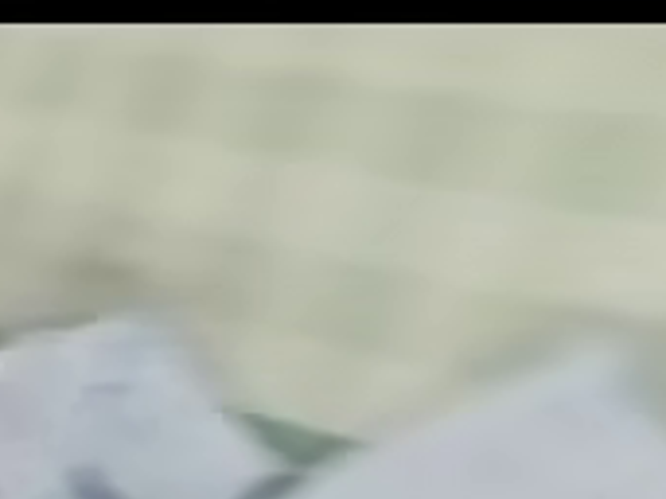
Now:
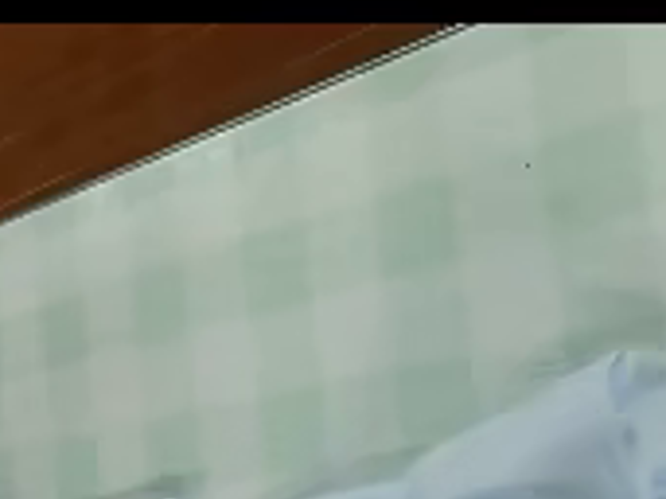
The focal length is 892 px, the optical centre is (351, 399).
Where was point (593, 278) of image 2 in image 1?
out of view
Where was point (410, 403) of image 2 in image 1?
out of view
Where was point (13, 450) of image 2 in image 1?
out of view
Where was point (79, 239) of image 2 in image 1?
out of view
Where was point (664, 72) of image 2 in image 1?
out of view
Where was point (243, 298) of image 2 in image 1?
out of view
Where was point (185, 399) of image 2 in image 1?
out of view
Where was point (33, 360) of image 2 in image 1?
out of view
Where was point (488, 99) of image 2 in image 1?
out of view
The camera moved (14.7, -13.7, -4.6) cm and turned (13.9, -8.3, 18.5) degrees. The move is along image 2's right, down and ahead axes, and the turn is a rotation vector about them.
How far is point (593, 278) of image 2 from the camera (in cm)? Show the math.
Same point in image 1: out of view, so can't triangulate
Estimated depth ≈ 35.0 cm
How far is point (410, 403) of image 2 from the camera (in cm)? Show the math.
Same point in image 1: out of view, so can't triangulate
Estimated depth ≈ 39.5 cm
